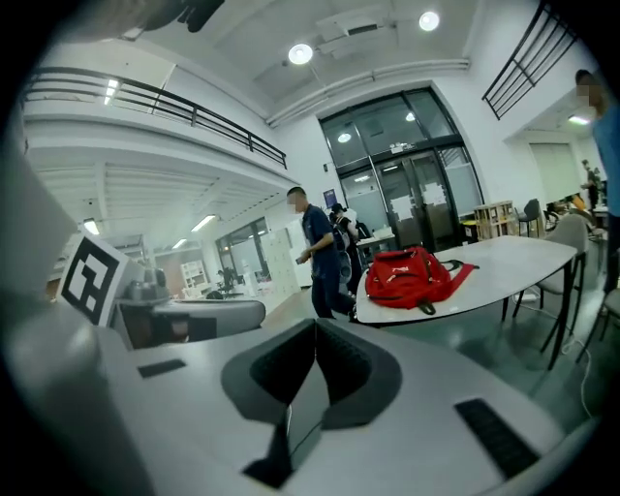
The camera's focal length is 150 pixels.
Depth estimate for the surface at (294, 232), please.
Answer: approx. 3.50 m
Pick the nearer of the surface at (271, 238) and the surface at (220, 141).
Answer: the surface at (220, 141)
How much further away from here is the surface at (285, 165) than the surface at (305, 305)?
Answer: approx. 1.00 m
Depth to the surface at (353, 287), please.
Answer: approx. 2.25 m
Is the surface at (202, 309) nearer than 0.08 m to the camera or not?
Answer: no
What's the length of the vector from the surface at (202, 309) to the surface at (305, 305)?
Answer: approx. 2.65 m
